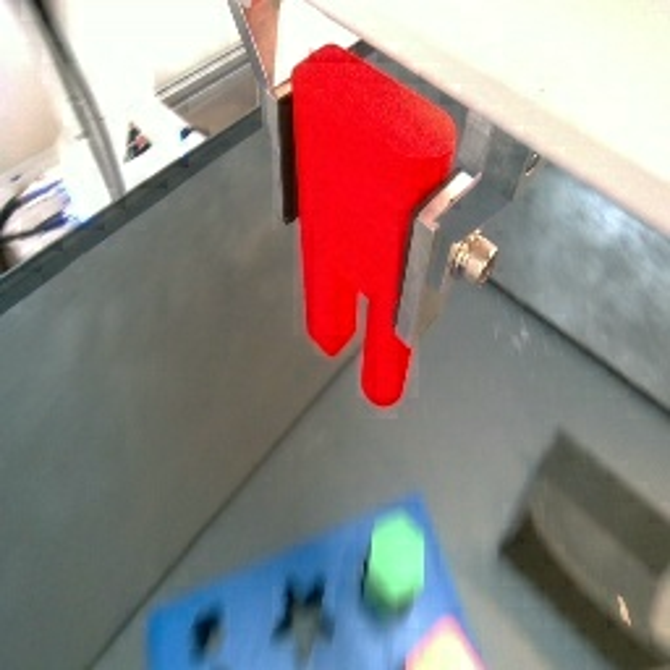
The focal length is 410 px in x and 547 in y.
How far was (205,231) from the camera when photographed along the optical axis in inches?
14.91

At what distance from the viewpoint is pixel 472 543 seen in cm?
38.2

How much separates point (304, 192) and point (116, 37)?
1.294 feet

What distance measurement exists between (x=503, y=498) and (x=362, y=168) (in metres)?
0.36

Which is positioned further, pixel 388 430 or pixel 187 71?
pixel 187 71

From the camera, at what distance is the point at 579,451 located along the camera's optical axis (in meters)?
0.39

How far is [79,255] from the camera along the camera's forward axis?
1.067ft

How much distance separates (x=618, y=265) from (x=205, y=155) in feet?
1.51

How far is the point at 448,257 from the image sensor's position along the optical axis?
112 mm

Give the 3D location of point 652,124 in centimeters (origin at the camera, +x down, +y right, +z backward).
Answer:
(-2.4, 4.9, -6.2)

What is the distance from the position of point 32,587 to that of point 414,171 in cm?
36.0

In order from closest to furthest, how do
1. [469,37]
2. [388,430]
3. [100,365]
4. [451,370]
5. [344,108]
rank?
[469,37] < [344,108] < [100,365] < [388,430] < [451,370]

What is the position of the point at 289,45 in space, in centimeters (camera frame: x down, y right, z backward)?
(-6.5, -1.1, -12.2)

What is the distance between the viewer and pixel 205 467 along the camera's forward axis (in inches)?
14.93

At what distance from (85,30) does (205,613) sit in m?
0.41

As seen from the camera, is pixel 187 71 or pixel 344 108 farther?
pixel 187 71

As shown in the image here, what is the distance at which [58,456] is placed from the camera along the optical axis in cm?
31.5

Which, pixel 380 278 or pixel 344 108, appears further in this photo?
pixel 380 278

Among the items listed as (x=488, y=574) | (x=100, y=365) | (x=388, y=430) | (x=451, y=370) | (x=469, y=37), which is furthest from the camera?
(x=451, y=370)

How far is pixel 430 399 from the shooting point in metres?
0.46

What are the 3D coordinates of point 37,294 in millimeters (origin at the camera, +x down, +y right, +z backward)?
(-25, -219, -308)

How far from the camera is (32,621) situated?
30.6 centimetres

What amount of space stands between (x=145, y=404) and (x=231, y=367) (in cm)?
8.0
